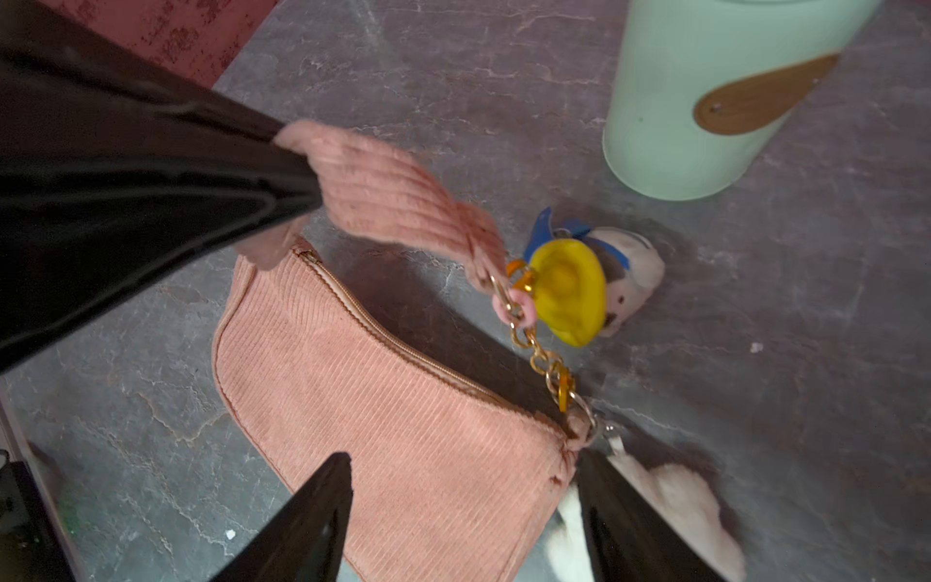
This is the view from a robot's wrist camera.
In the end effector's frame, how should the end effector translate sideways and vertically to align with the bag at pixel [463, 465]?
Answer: 2 mm to the right, then 90 mm down
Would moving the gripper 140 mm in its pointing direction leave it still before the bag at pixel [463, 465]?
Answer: No
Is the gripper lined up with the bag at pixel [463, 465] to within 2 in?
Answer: No
